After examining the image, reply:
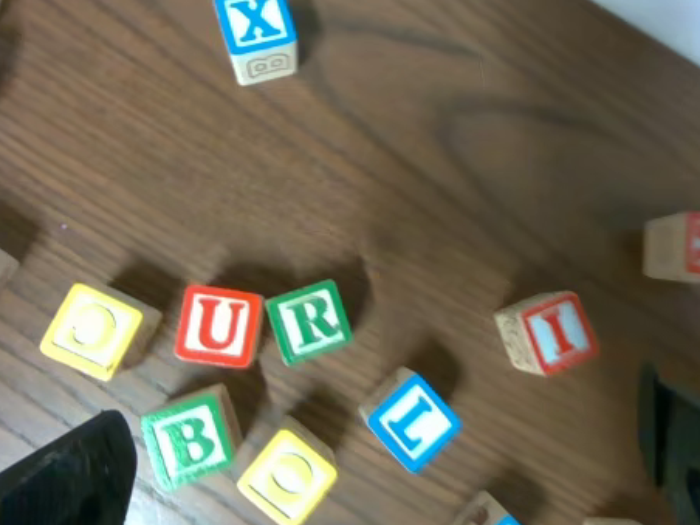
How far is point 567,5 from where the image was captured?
0.902ft

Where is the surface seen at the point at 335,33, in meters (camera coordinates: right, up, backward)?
(-0.007, 0.119, -0.260)

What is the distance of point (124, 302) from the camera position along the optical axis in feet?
0.69

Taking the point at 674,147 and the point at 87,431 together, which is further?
the point at 674,147

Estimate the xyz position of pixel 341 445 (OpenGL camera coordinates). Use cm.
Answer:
(-0.4, -8.7, -23.9)

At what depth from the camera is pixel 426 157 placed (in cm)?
25.8

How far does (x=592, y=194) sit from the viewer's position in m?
0.26

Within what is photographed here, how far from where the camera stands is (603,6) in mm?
276

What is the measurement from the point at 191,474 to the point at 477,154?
0.20 metres

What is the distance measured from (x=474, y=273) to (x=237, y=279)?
11.7cm

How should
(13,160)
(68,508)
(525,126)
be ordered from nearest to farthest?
(68,508) → (13,160) → (525,126)

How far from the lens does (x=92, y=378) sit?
0.23 m

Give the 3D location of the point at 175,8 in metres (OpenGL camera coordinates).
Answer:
(-0.086, 0.126, -0.252)

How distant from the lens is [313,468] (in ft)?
0.68

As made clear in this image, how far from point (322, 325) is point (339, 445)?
0.07m

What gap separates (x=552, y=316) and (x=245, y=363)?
136 mm

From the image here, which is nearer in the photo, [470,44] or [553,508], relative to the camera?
[553,508]

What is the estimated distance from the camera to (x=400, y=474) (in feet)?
0.79

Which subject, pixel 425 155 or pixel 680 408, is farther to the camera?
pixel 425 155

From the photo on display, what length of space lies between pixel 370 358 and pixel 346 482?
0.06 meters

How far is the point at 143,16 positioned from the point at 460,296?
21.0 centimetres

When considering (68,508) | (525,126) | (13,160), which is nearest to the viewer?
(68,508)

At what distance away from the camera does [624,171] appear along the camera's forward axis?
268 millimetres
